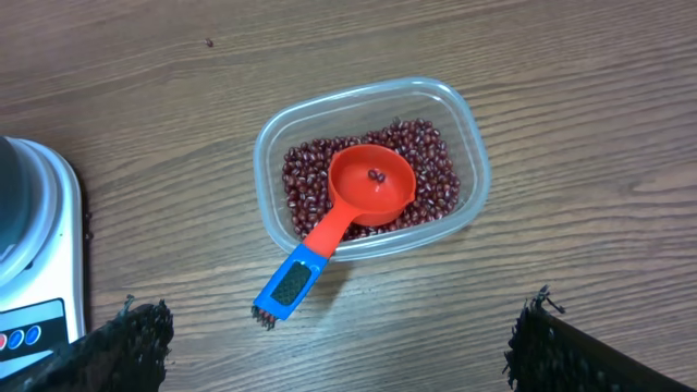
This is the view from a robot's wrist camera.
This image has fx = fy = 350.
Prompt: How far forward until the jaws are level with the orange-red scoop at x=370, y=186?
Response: 7.6 inches.

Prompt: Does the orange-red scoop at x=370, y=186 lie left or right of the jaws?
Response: Right.

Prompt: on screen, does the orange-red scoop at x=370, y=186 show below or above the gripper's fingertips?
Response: Above.

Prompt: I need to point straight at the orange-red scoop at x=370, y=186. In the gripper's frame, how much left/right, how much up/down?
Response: Right 0.8 inches, then down 1.7 inches.

